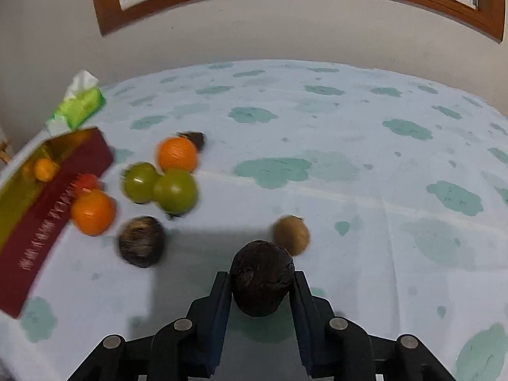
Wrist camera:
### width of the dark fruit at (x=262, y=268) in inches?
1.2 inches

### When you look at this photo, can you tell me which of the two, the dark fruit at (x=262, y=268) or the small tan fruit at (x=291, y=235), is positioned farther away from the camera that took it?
the small tan fruit

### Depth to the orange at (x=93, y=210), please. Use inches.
6.6 inches

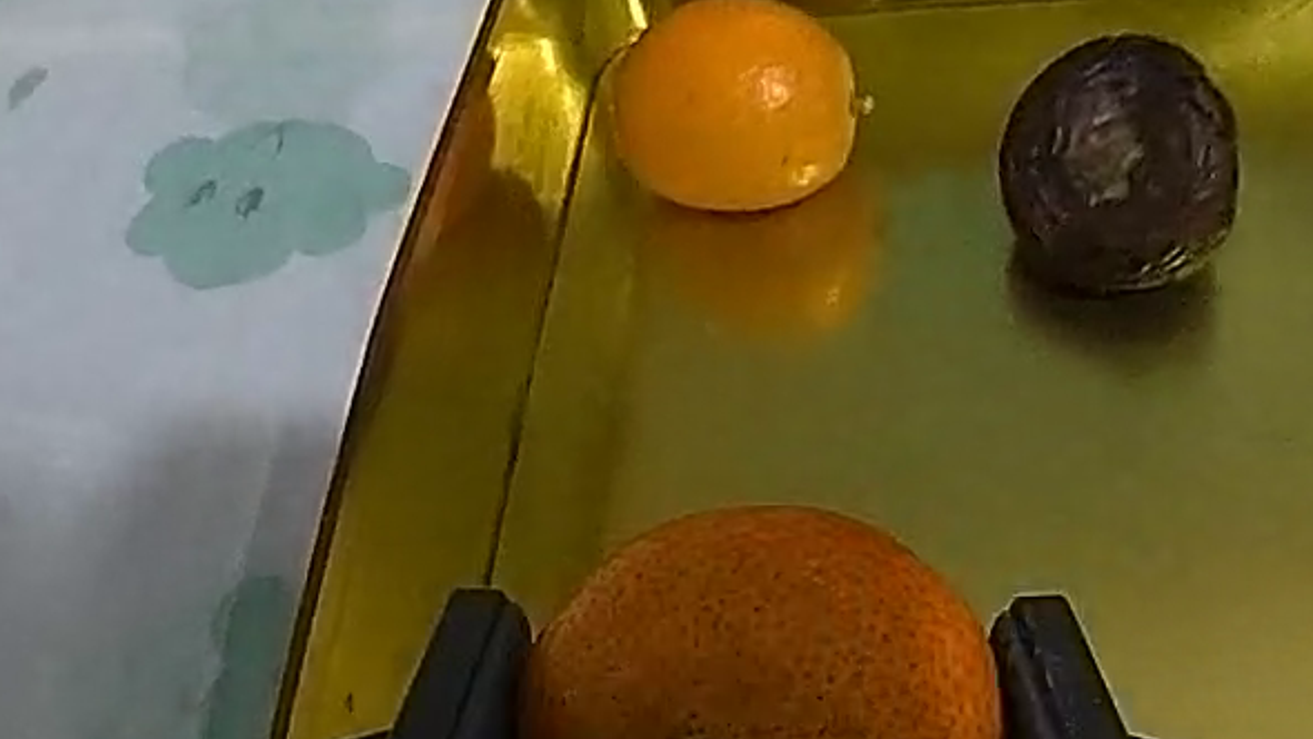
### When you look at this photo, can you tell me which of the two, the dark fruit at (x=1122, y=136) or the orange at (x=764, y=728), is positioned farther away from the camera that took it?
the dark fruit

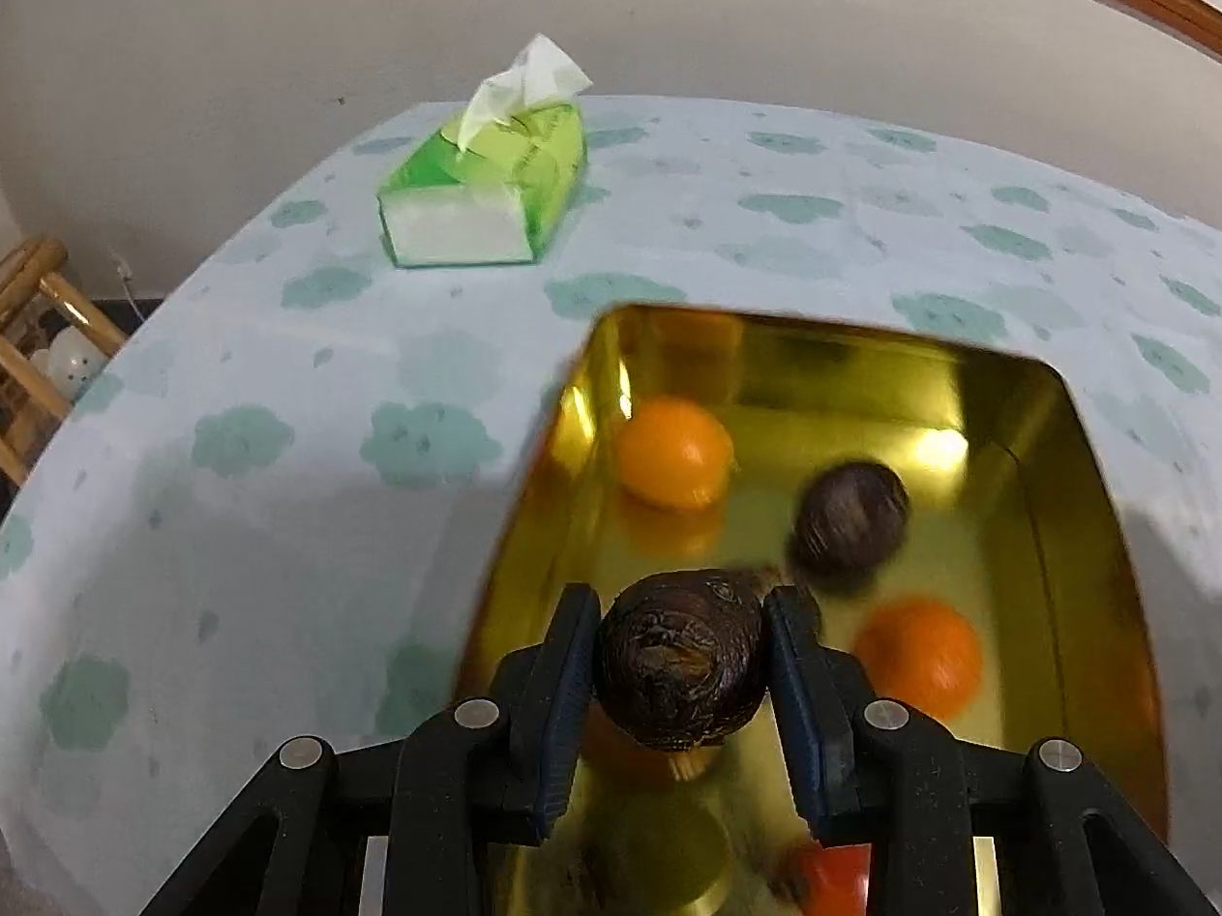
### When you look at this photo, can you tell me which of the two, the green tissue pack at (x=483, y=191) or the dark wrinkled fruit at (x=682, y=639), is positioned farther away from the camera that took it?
the green tissue pack

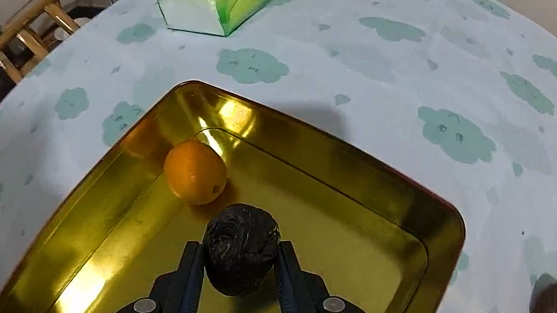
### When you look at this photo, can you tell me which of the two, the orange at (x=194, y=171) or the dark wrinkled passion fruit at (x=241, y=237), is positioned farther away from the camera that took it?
the orange

